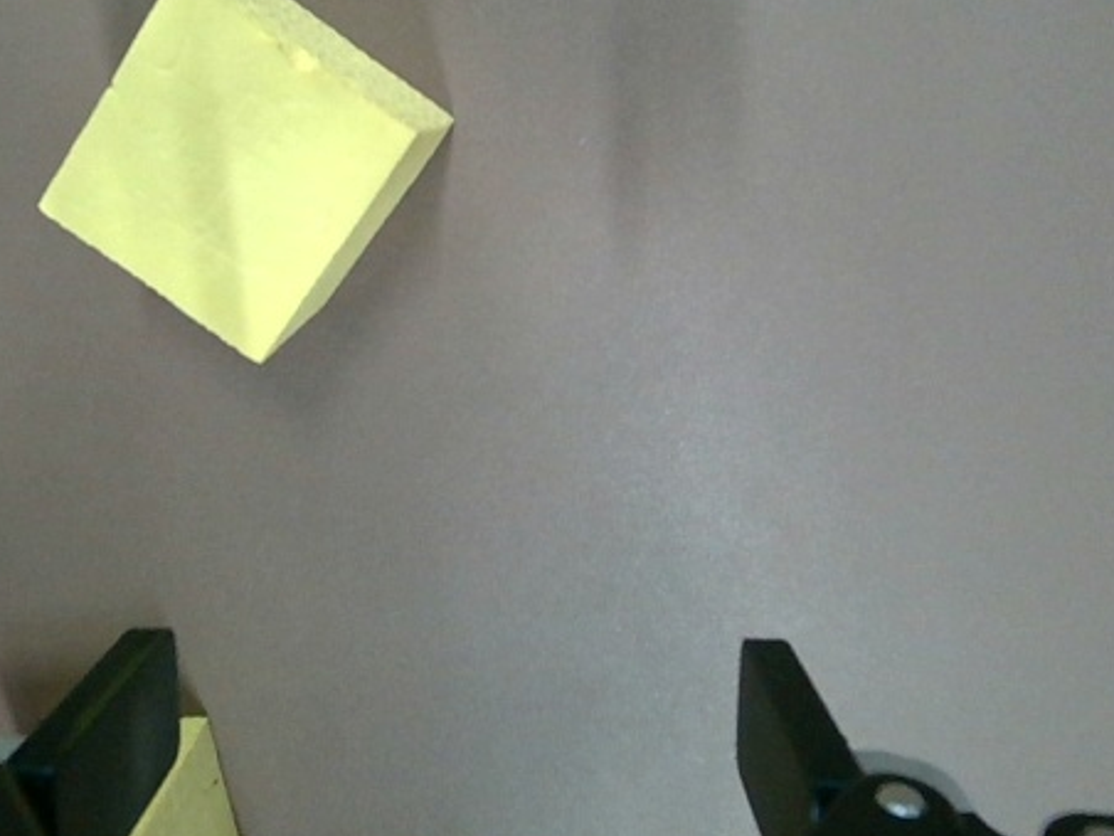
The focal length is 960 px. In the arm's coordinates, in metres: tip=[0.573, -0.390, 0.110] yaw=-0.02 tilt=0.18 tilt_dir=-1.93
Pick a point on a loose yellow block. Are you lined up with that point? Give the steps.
Loose yellow block: pixel (242, 159)
Going straight down, the gripper lands at: (508, 440)
Error right in the image ≈ -0.050 m
Error up in the image ≈ 0.086 m
Image right, in the arm's axes = (cos(yaw), sin(yaw)) = (cos(-0.02), sin(-0.02)) = (1.000, -0.020)
Image up, in the arm's axes = (-sin(yaw), cos(yaw)) = (0.020, 1.000)
Move = error right × image right + error up × image up = -0.050 × (1.000, -0.020) + 0.086 × (0.020, 1.000) = (-0.048, 0.087) m
New position = tip + move = (0.573, -0.390) + (-0.048, 0.087) = (0.525, -0.303) m
Length of the move = √((-0.048)² + 0.087²) = 0.099 m
Lined up (within 0.02 m)? 0.099 ≥ 0.02, so no
